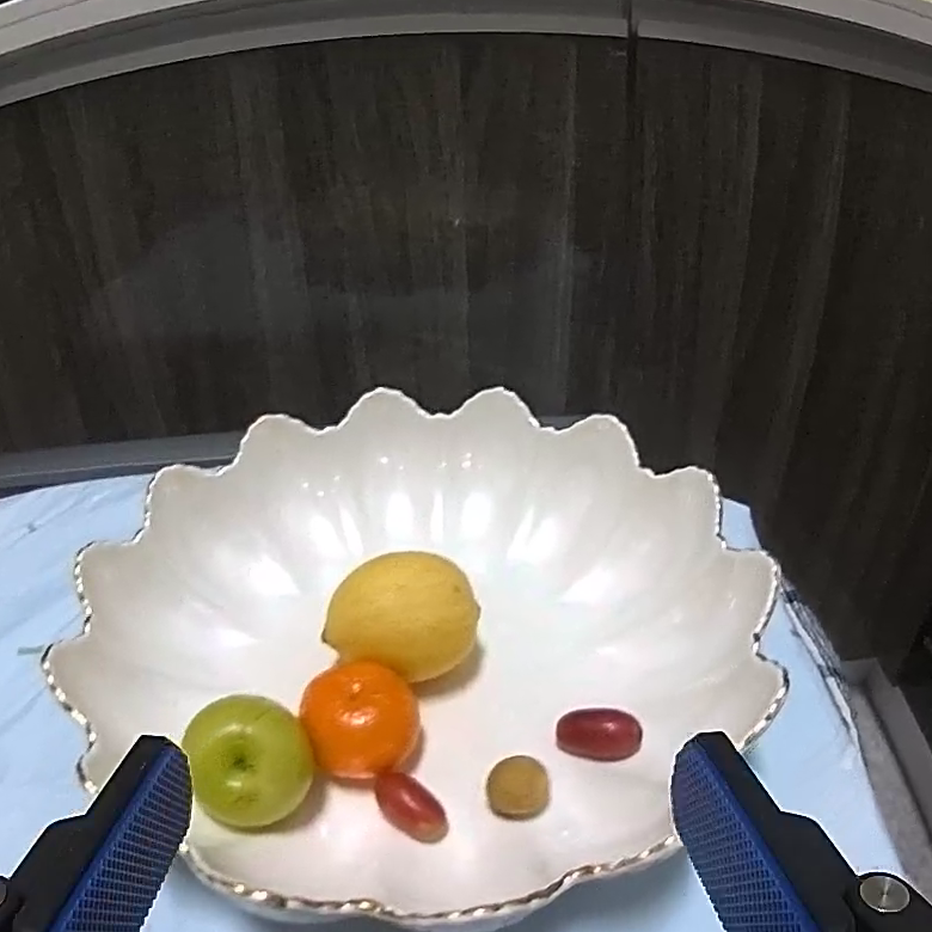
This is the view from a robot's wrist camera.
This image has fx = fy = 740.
**Question:** Is the lemon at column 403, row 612's pixel column index in the image higher than the green apple's?
**Answer:** yes

**Question:** Looking at this photo, which side of the lemon holds the green apple, left or right?
**Answer:** left

